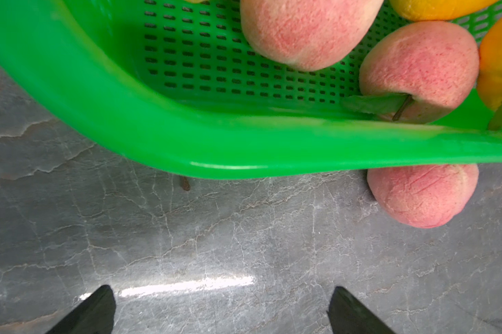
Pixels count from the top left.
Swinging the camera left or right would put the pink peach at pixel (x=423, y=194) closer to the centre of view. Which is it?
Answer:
right
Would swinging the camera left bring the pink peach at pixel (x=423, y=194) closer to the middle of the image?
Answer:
no
